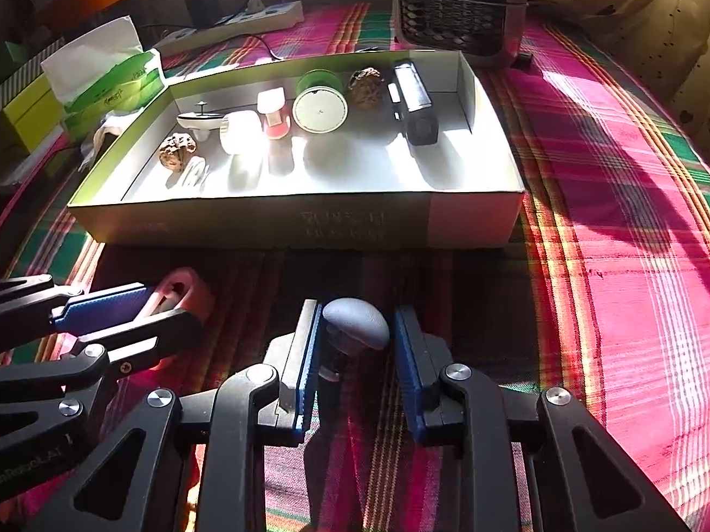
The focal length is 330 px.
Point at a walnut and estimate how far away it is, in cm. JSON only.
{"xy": [366, 80], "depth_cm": 20.3}
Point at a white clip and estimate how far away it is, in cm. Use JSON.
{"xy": [195, 177], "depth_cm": 19.6}
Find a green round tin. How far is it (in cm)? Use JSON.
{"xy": [320, 104], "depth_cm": 19.3}
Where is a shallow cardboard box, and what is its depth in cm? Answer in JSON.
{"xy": [303, 225], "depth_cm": 13.7}
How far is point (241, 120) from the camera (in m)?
0.191
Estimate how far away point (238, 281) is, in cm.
14.8
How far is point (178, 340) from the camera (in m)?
0.114
